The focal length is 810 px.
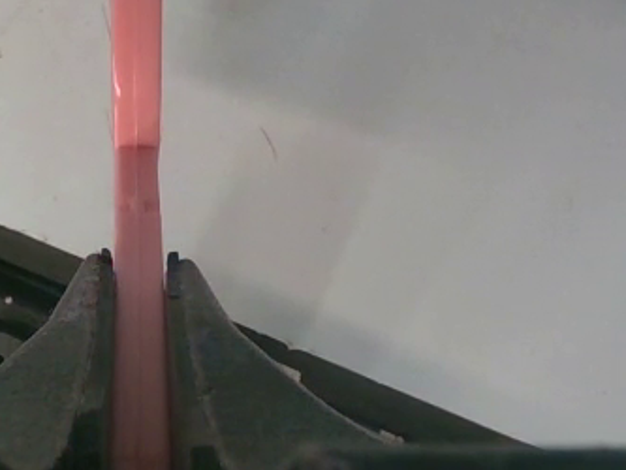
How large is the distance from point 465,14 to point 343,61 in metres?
0.05

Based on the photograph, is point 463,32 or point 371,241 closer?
point 463,32

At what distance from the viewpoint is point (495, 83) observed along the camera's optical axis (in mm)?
327

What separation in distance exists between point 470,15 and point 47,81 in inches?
6.67

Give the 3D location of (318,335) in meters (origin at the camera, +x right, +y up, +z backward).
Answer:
(0.001, -0.043, -0.361)

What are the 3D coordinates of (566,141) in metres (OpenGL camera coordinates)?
(0.095, 0.037, -0.335)

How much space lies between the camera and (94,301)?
112mm

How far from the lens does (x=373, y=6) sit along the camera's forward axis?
31.7 centimetres

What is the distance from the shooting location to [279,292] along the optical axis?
1.161ft

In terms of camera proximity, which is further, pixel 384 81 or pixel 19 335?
pixel 19 335

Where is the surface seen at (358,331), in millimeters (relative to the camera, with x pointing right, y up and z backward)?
(17, -41, -361)

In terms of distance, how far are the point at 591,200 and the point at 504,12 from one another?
8.2 centimetres

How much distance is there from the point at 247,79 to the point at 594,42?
5.13 inches

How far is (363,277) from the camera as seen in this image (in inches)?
13.87

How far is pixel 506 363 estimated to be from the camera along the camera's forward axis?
366mm

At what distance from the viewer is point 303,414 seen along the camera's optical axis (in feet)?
0.27

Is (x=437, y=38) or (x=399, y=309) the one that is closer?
(x=437, y=38)

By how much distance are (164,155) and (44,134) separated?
5.2cm

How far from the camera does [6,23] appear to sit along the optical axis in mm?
313

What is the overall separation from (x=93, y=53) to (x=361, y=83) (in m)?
0.11

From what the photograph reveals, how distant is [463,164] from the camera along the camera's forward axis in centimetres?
33.8
